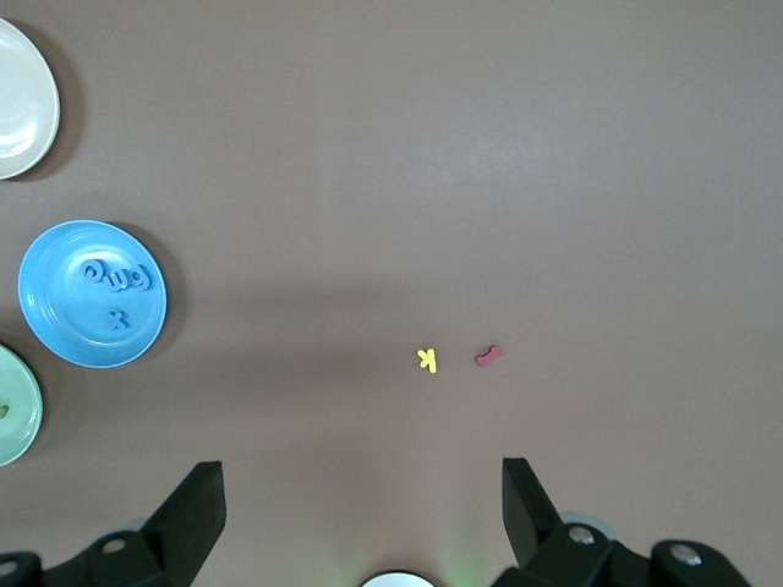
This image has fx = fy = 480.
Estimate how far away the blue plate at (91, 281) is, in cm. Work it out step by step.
True size ≈ 19.3 cm
Edges: (18, 294), (165, 294)
Size in pixels = 165 − 18 = 147 px
Distance from the camera = focal length × true size / size in pixels = 480 × 19.3 / 147 = 63.0 cm
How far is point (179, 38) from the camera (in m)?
0.58
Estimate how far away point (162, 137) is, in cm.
60.6
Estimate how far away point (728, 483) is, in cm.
65.9
